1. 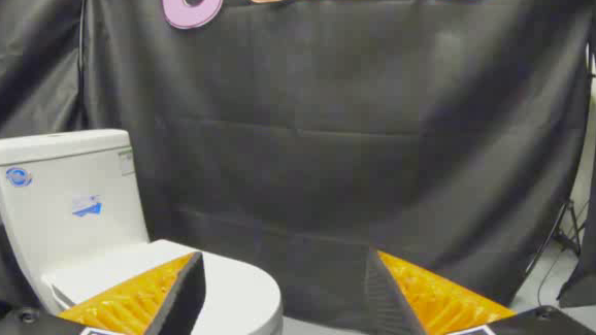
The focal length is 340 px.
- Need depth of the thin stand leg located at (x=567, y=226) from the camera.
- Around 76.4 cm.
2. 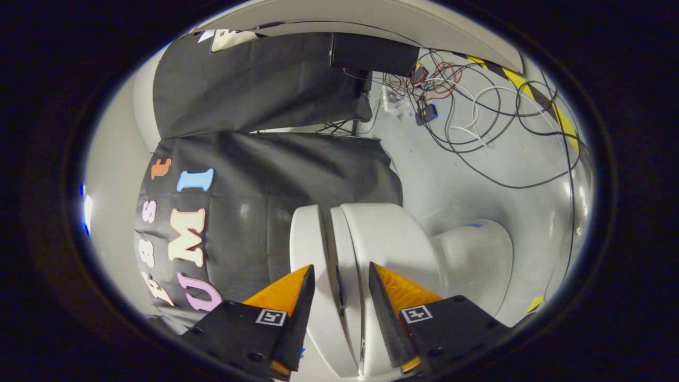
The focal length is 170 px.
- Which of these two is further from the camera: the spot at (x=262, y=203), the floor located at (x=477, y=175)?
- The spot at (x=262, y=203).
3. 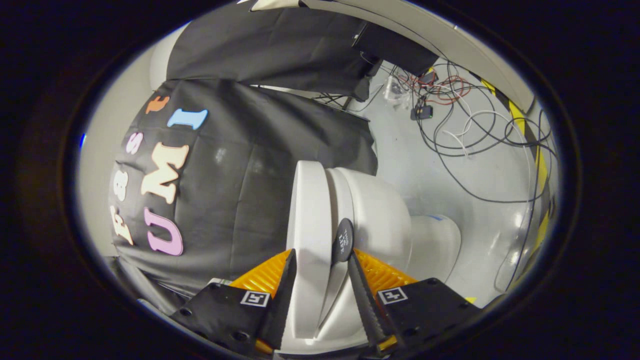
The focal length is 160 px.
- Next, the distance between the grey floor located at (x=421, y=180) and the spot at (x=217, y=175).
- Around 93.0 cm.
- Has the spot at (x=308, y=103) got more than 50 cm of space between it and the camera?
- Yes.
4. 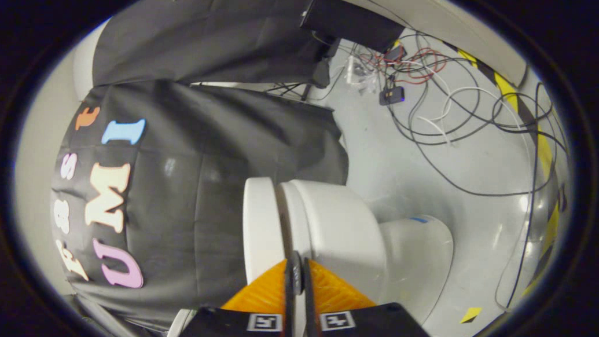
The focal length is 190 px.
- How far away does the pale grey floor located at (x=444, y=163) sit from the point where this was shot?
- Around 35.9 cm.
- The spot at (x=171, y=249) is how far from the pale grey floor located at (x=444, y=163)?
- Around 103.3 cm.
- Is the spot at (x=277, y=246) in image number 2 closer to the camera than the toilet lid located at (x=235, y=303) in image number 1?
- No.
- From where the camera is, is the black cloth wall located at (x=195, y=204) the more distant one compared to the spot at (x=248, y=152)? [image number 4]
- No.
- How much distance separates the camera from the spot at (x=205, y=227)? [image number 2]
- Around 69.6 cm.
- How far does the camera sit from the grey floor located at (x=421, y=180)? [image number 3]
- Around 52.4 cm.
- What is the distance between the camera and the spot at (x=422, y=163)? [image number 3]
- Around 53.1 cm.
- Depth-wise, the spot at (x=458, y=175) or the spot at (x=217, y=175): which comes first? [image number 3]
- The spot at (x=458, y=175).
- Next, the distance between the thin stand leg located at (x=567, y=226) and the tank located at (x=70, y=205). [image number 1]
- Around 129.4 cm.
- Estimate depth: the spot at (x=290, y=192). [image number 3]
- Around 85.0 cm.
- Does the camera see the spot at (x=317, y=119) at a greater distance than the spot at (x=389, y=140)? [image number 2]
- Yes.
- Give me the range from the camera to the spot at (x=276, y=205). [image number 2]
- Around 85.0 cm.
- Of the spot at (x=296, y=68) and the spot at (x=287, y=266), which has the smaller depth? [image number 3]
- The spot at (x=287, y=266).
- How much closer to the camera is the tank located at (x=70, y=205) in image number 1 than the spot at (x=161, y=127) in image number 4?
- 17.8 cm.
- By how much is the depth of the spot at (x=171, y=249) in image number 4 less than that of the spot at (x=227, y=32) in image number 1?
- 24.8 cm.
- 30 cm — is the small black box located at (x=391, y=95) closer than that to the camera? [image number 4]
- No.
